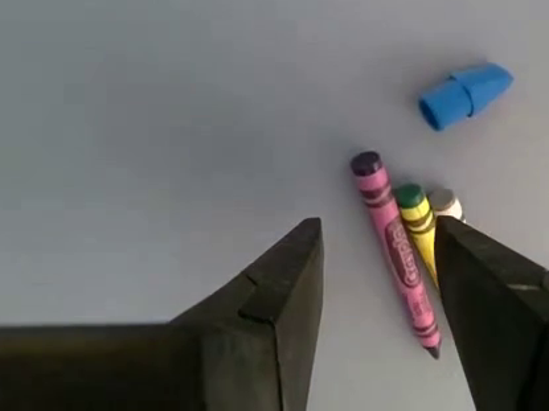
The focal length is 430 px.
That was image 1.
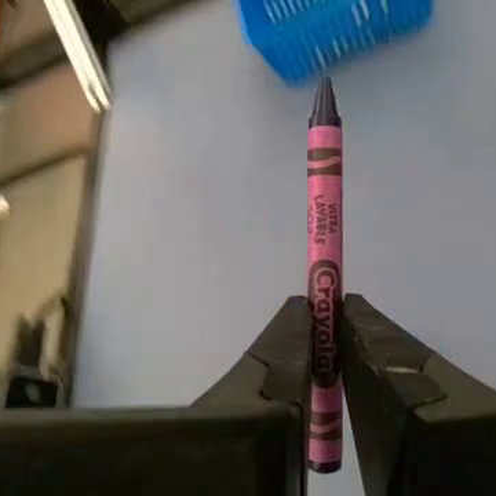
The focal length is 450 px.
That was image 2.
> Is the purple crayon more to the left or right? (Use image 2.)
Right
